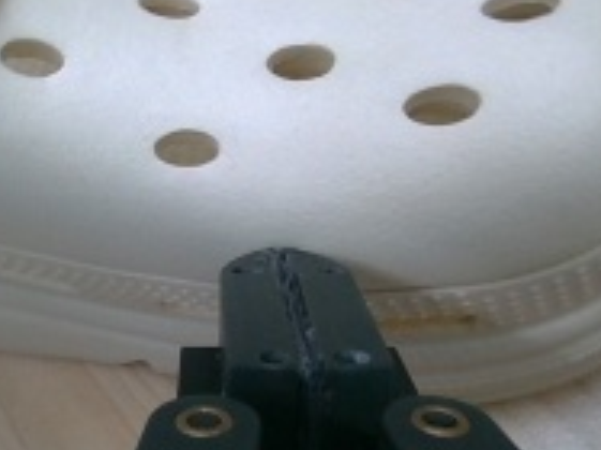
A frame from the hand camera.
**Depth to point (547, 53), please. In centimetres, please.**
11.1 cm.

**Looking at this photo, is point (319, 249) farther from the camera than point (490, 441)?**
Yes.

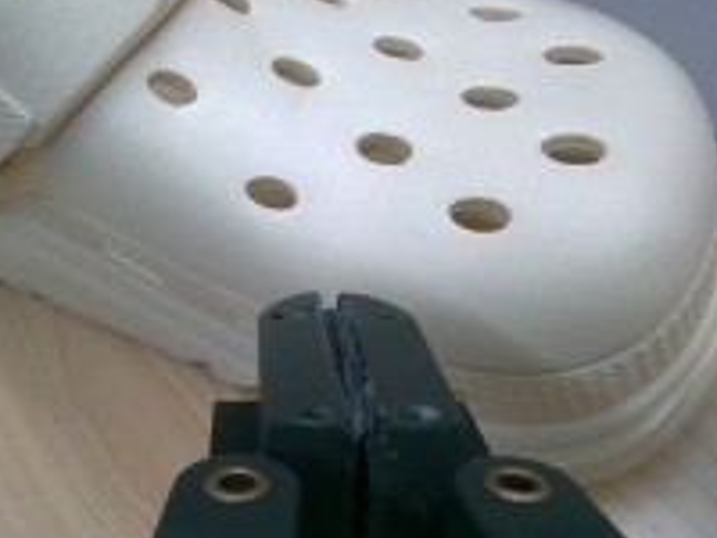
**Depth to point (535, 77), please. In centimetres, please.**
14.2 cm.

